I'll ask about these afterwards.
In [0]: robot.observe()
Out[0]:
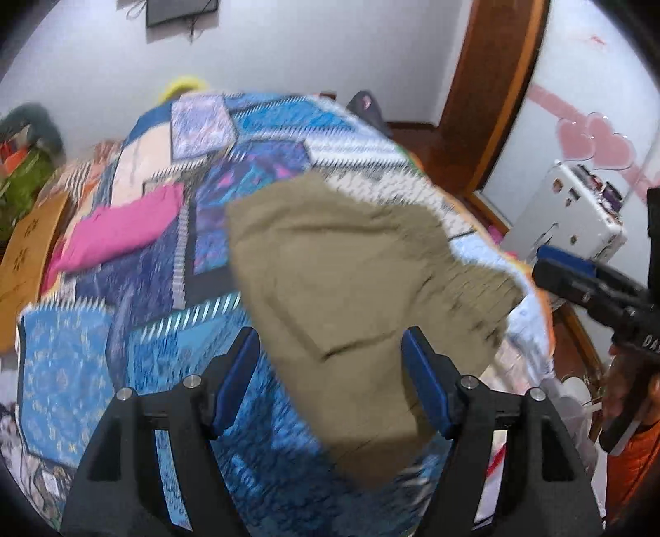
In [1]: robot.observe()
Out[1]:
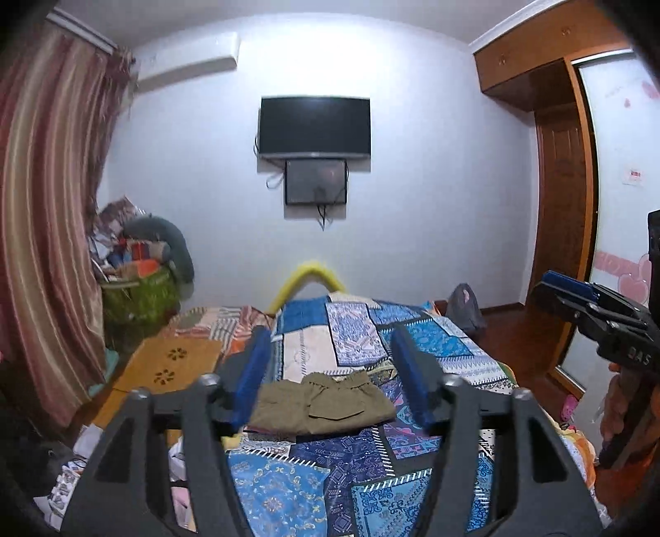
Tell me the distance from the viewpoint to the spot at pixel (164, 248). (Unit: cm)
142.3
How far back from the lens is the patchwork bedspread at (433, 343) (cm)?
75.4
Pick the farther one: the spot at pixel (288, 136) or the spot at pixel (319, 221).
spot at pixel (319, 221)
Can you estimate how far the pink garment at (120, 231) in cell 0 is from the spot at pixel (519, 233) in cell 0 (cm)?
124.1
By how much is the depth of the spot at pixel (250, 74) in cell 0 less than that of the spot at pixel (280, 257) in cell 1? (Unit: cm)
58.0
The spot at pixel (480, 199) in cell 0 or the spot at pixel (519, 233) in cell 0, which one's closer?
spot at pixel (519, 233) in cell 0
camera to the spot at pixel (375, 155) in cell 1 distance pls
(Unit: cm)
162.7
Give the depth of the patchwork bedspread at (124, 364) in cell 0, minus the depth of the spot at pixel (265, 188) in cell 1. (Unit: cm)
-143.1
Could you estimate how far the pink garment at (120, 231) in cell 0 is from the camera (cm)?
29.4
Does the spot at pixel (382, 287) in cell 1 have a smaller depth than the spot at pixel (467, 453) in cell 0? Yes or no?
no
